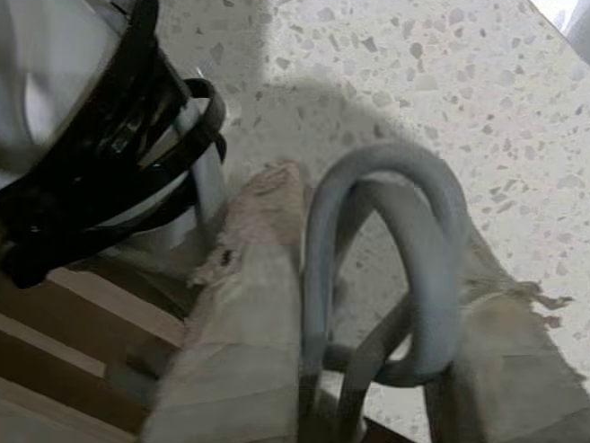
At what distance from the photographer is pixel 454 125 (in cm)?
16.7

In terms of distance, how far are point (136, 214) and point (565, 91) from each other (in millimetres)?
131

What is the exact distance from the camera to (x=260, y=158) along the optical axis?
0.517ft

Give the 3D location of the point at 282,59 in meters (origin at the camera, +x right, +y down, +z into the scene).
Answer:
(-0.003, -0.042, 0.150)

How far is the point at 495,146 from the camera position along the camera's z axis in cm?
17.2

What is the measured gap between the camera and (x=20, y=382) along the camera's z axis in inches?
23.14

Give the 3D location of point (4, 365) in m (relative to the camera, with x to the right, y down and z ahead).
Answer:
(-0.300, 0.148, 0.590)

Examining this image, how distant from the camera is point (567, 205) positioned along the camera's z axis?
0.608 ft

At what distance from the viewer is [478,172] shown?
0.174 metres

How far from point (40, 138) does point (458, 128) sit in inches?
4.42

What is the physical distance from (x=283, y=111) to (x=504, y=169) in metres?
0.072

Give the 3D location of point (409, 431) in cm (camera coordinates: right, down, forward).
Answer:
(4.0, 7.4, 20.1)

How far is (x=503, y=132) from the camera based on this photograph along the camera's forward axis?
17.1 cm

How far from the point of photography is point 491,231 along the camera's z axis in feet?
0.597

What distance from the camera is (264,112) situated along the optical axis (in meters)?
0.154
